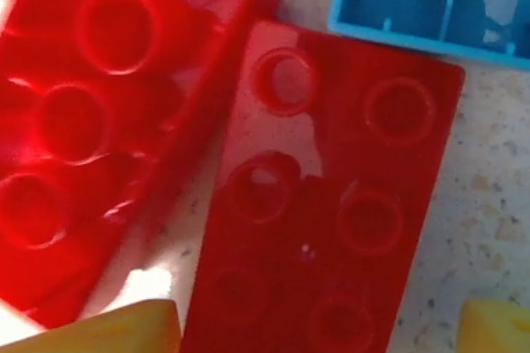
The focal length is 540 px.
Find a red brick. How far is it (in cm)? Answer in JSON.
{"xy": [315, 258], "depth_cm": 8.0}
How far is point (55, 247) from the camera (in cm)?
8.6
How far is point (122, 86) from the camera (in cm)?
8.1
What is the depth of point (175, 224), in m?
0.10
